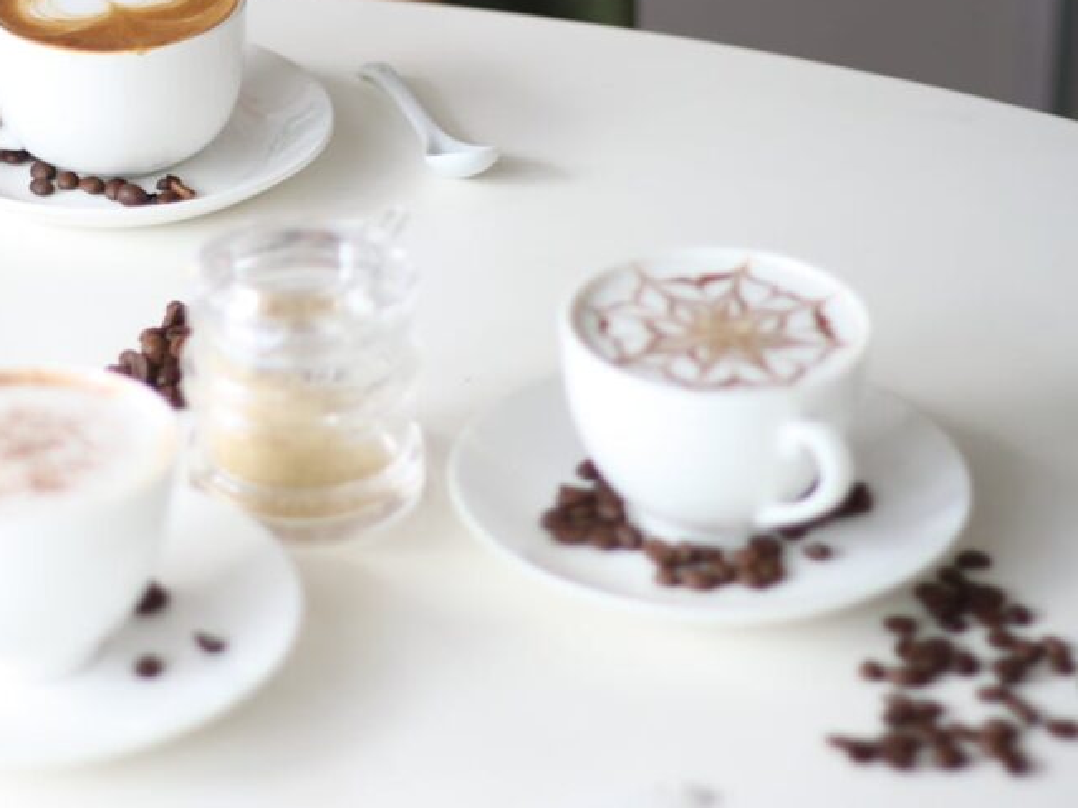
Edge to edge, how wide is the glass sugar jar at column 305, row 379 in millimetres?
70 mm.

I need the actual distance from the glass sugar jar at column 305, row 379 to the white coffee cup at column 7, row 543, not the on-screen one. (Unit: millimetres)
151 mm.

